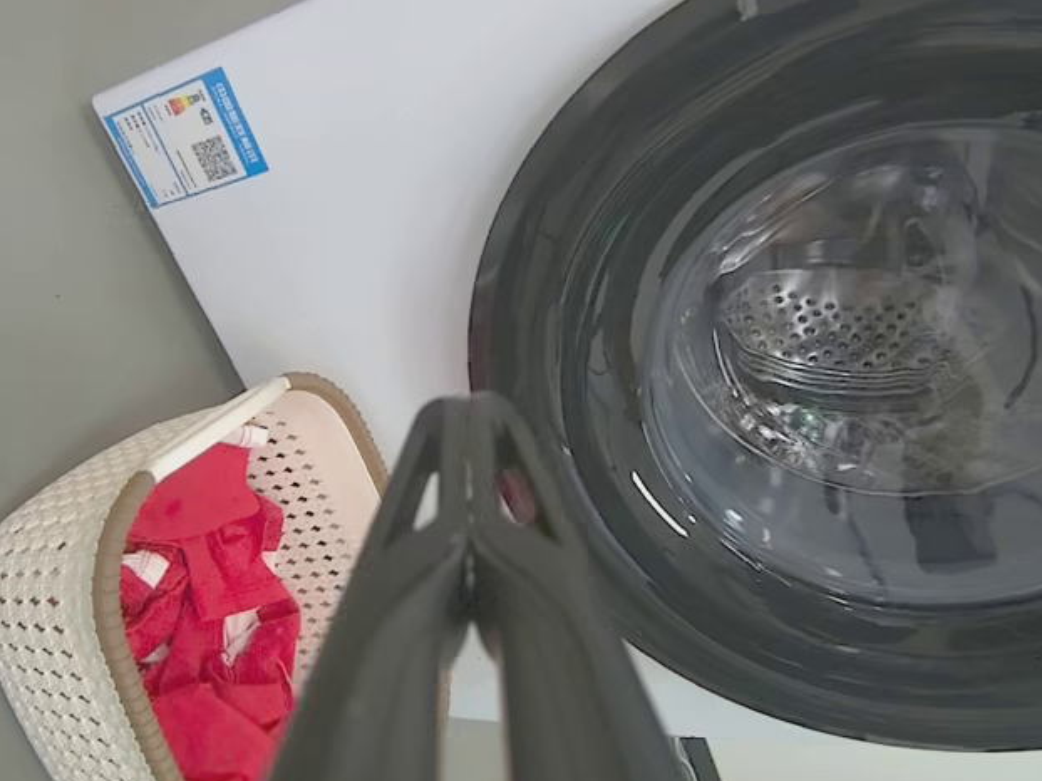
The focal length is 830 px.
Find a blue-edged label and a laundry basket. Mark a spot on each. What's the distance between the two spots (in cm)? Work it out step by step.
Blue-edged label: pixel (186, 143), depth ≈ 52.9 cm
Laundry basket: pixel (52, 553), depth ≈ 39.8 cm
Difference in the image plane ≈ 23.6 cm
Depth difference = 52.9 - 39.8 = 13.1 cm
Straight-line distance = sqrt(difference in the image plane^2 + depth difference^2) = sqrt(23.6^2 + 13.1^2) = 27.0 cm
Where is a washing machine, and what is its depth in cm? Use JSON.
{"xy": [938, 160], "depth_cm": 41.8}
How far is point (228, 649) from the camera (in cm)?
56.7
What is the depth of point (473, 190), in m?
0.491
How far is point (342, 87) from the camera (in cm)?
48.1
